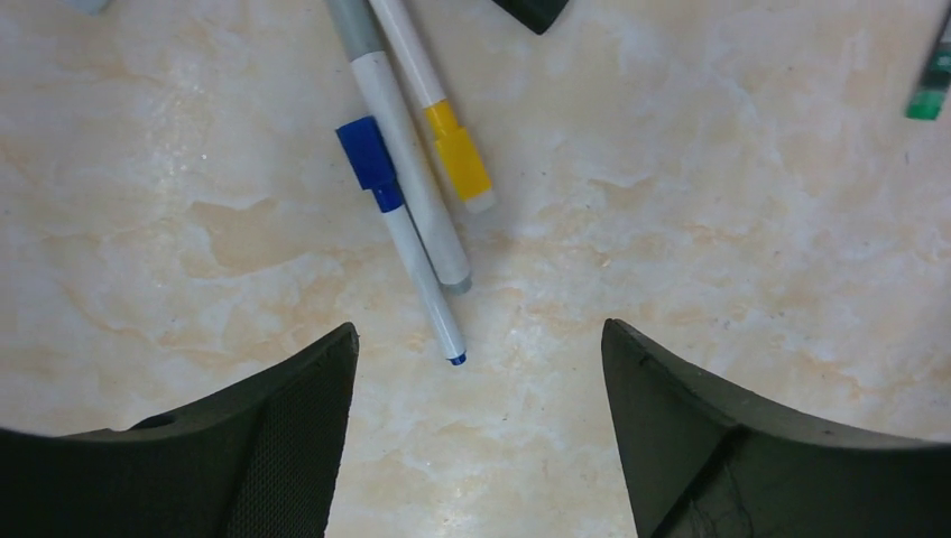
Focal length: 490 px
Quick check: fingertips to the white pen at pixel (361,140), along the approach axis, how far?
Something like 5.7 centimetres.

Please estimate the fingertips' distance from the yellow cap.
That's about 6.5 centimetres.

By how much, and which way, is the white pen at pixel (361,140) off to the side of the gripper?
4.1 centimetres to the left, roughly.

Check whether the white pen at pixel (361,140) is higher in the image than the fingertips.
Yes.

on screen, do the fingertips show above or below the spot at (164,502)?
The fingertips appear above the spot at (164,502) in the image.

